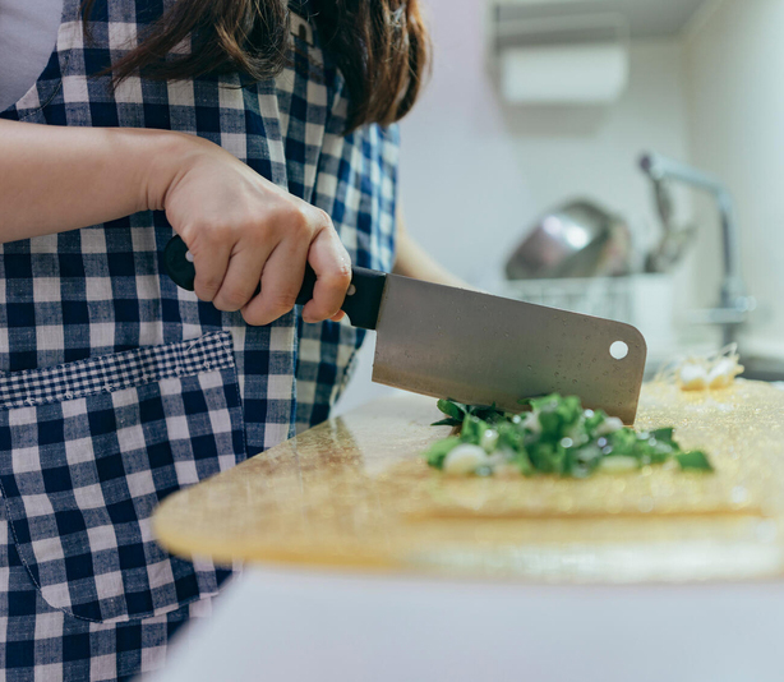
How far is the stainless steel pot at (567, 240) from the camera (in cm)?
164.1
